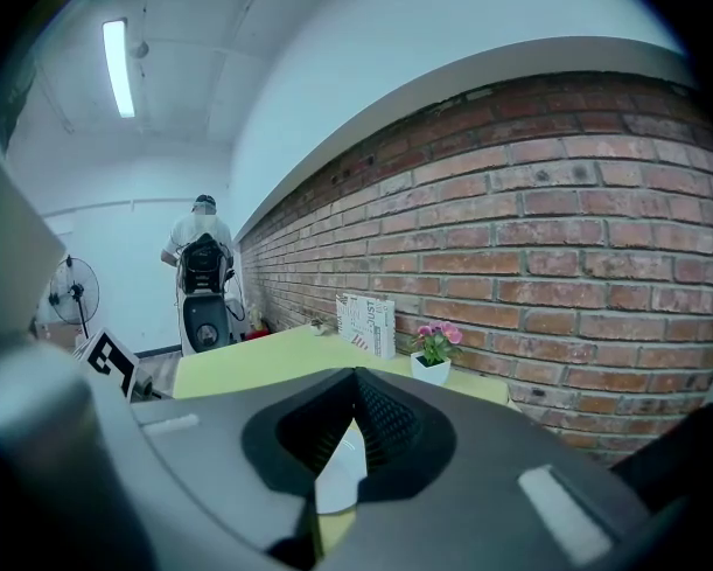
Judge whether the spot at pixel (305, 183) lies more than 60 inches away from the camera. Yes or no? No
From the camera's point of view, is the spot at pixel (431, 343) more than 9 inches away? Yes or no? Yes
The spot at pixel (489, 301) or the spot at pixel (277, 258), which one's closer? spot at pixel (489, 301)
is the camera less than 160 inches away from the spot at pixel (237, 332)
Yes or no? Yes
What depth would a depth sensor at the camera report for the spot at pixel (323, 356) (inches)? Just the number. 21.1
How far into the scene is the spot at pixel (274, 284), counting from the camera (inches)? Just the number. 49.6
